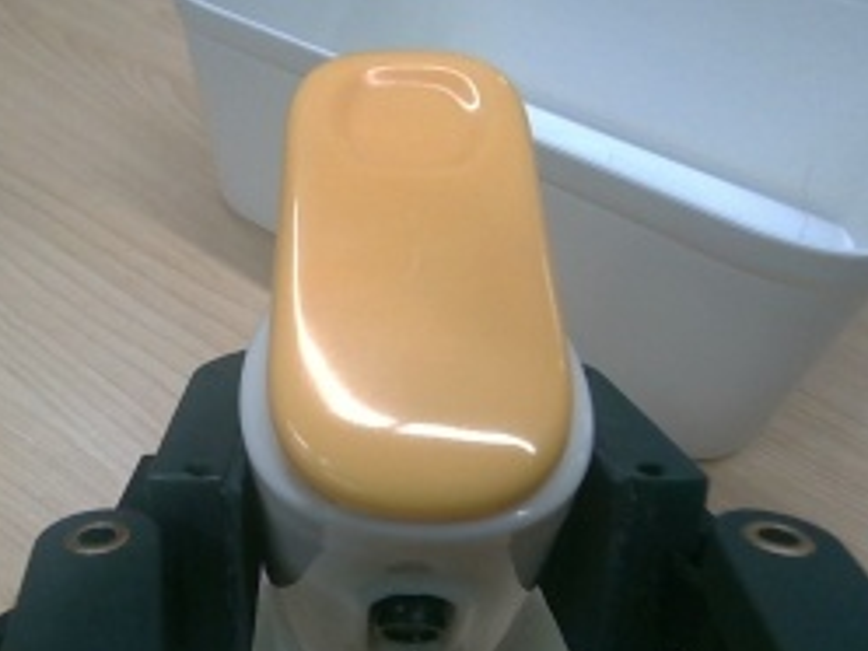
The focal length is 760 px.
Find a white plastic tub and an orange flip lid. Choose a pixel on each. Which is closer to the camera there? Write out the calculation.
White plastic tub: pixel (764, 82), depth ≈ 30.9 cm
Orange flip lid: pixel (421, 390), depth ≈ 7.0 cm
Compare the depths: 7.0 < 30.9
Answer: orange flip lid
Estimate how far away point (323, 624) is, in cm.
8.3
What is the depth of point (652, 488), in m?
0.073
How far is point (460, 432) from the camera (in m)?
0.068
